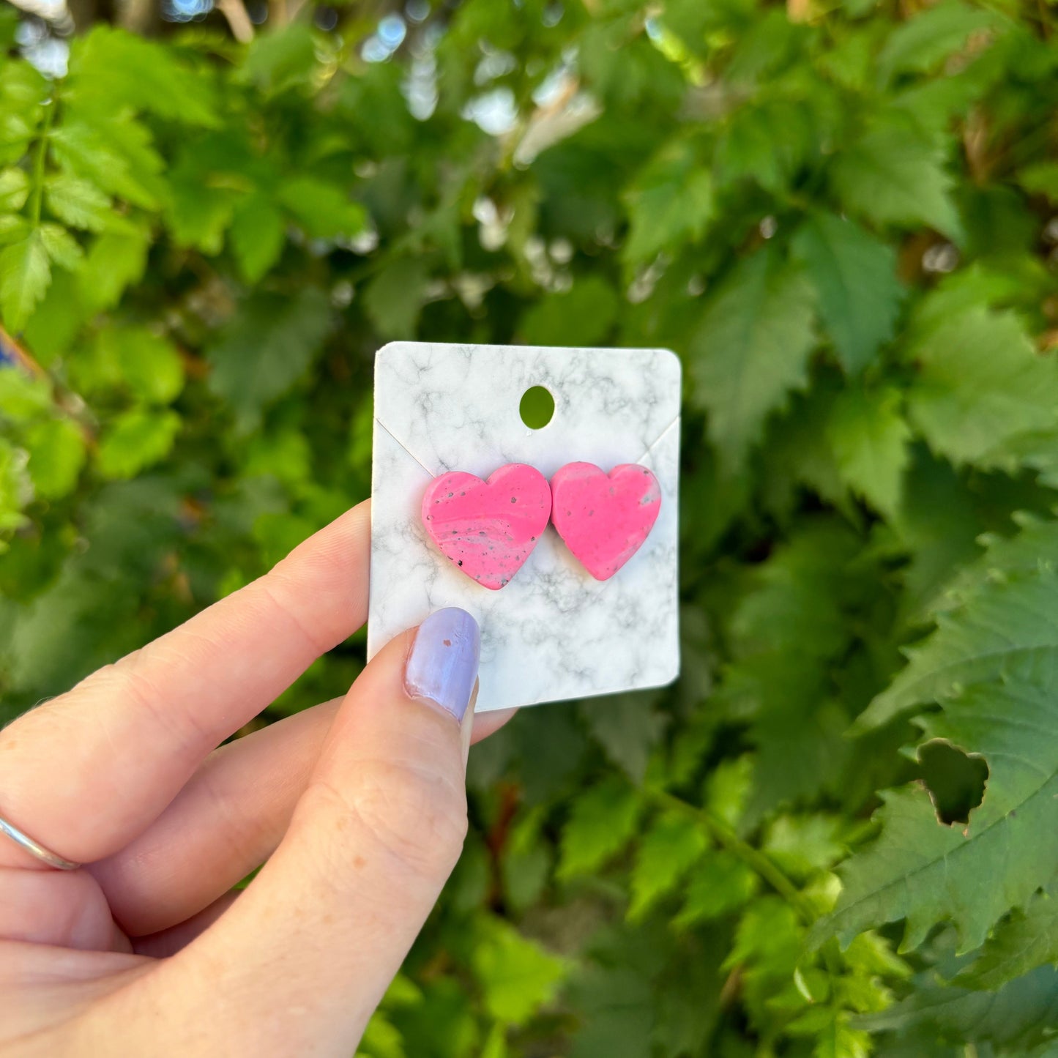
### I need the length of the pink stud earring pair at [528, 509]. No need to be exact.
about 4 cm

### For a two-finger grasp, how wide is the heart shape at [487, 520]? No need to be exact.
about 2 cm

### narrower than 3.4 cm, the white card with gray veins at [551, 583]?
no

### Give me the direct distance from the white card with gray veins at [551, 583] to the heart shape at [487, 520]. No need to be exact.
about 2 cm

